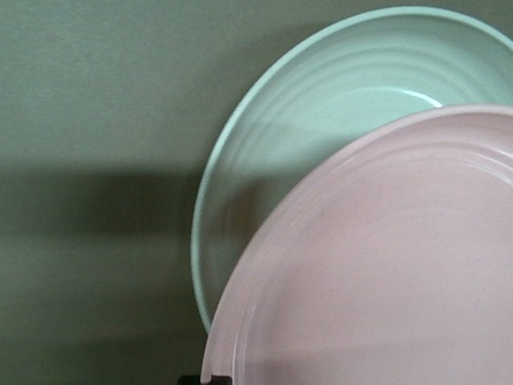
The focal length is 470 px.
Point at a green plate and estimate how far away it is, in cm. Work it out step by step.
Pixel: (324, 104)
Endpoints: (193, 221), (509, 38)
Span in pixels = √((509 - 193)² + (221 - 38)²) = 365 px
Physical span ≈ 16.5 cm
Depth = focal length · physical span / span in pixels = 470 · 16.5 / 365 = 21.2 cm
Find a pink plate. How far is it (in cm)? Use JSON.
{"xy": [432, 308], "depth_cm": 18.2}
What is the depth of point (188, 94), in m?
0.20
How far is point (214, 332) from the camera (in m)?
0.15
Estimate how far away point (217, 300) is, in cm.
20.8
